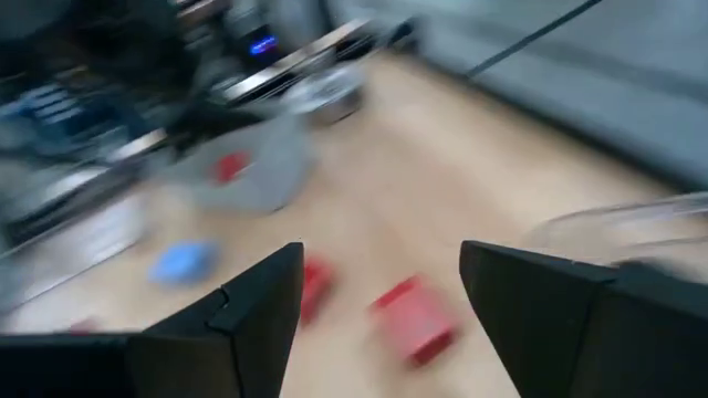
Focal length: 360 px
Q: How far away does the surface at x=415, y=201 sit from the point where this was shot?
A: 39.4 cm
Q: How far is it from the surface at x=415, y=201 over to the surface at x=570, y=42?
A: 209.7 cm
Q: What is the depth value of the surface at x=132, y=185?
A: 64.5 cm
Q: What's the distance to the surface at x=570, y=42 from the camera position?
A: 194.6 cm
